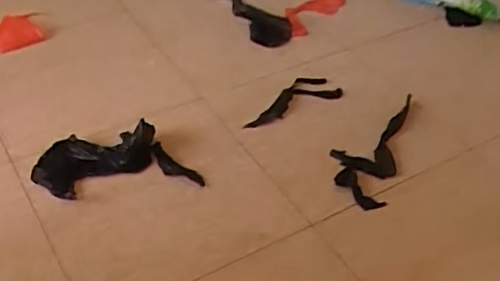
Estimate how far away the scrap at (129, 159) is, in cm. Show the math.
Endpoints: (32, 181), (181, 164)
Real size ~ 19.8 cm
Size in pixels = sqrt((181 - 32)**2 + (181 - 164)**2) = 150 px
Focal length ~ 550 px
Depth = focal length * real size / size in pixels = 550 * 19.8 / 150 = 72.6 cm
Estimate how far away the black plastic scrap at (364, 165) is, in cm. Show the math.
Endpoints: (407, 95), (384, 206)
Real size ~ 15.9 cm
Size in pixels = sqrt((407 - 384)**2 + (206 - 95)**2) = 113 px
Depth = focal length * real size / size in pixels = 550 * 15.9 / 113 = 77.4 cm
